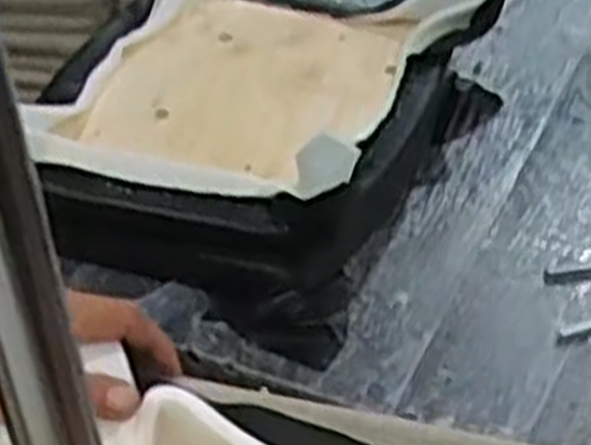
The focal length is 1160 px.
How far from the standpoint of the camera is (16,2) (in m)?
2.146

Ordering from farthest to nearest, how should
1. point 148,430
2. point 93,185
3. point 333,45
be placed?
point 333,45 > point 93,185 > point 148,430

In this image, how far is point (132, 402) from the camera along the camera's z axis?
2.067ft

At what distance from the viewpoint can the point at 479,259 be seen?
1271mm

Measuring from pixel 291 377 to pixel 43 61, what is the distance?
4.079 feet

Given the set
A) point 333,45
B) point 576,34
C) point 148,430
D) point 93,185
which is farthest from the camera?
point 576,34

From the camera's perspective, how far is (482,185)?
134.4 centimetres

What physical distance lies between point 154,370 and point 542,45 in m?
1.030

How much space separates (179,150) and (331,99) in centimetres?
18.3

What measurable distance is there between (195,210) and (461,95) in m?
0.415

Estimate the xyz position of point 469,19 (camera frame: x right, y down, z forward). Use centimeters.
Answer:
(20.5, -23.9, 138.2)

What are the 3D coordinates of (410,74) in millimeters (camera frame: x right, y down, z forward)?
(132, -170, 1343)

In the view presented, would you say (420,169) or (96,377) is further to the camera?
(420,169)

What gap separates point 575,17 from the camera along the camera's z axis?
1584 mm

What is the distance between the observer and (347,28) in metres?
1.399

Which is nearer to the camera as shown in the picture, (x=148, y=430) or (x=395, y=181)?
(x=148, y=430)

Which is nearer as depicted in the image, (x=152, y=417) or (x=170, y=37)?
(x=152, y=417)

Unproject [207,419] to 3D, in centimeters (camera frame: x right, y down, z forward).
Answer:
(-4.8, 10.7, 63.2)

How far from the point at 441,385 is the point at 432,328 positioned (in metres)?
0.080

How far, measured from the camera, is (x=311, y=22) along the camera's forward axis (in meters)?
1.425

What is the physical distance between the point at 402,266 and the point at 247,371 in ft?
0.724

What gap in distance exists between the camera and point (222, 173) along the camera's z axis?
3.953ft

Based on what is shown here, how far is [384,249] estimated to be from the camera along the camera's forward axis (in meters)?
1.288
